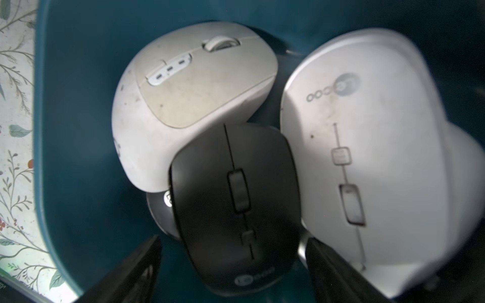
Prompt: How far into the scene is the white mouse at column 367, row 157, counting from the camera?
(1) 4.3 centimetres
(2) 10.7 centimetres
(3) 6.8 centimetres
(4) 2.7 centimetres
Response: (3)

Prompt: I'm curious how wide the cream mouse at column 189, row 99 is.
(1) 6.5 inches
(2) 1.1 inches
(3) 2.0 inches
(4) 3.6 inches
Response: (3)

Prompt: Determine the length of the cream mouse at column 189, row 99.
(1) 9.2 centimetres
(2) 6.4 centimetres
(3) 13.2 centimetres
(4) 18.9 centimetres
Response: (1)

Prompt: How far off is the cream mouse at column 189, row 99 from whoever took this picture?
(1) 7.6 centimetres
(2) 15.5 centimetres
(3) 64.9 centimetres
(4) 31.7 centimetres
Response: (1)

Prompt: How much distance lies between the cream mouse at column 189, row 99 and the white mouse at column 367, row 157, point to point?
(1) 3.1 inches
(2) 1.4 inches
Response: (1)

